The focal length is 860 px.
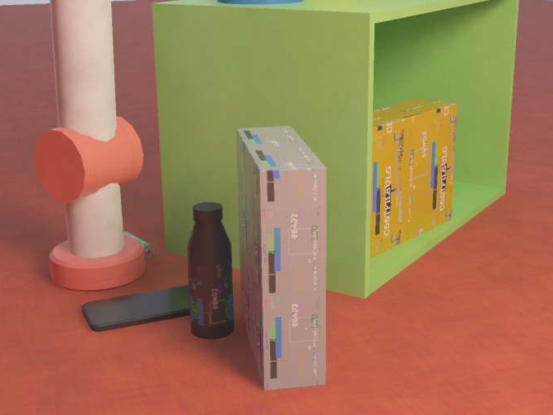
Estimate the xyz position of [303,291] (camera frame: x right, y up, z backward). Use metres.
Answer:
(0.024, -0.074, -0.765)

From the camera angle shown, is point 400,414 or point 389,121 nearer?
point 400,414

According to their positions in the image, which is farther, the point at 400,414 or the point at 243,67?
the point at 243,67

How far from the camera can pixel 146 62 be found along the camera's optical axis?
2775 mm

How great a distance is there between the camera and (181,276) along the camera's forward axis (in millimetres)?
1055

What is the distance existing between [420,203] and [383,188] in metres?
0.096

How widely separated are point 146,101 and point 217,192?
1.136 meters

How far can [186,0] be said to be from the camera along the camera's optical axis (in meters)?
1.082

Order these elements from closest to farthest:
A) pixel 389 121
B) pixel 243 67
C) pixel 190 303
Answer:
pixel 190 303
pixel 243 67
pixel 389 121

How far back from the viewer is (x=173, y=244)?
3.695ft

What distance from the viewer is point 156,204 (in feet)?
4.376

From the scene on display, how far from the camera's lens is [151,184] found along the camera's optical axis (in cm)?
144.3

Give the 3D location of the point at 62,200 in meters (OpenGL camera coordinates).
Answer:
(-0.246, 0.008, -0.994)

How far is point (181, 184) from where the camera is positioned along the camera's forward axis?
1.090 m

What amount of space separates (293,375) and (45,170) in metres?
0.401

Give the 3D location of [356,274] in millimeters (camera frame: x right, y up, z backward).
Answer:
(91, -76, -980)

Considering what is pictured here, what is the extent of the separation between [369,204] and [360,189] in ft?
0.070

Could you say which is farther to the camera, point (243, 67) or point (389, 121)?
point (389, 121)

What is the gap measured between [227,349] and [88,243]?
0.248 m

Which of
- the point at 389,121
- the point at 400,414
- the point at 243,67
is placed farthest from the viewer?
the point at 389,121

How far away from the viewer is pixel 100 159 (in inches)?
38.48

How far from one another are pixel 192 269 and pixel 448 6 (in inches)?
18.33

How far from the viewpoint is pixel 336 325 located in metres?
0.917
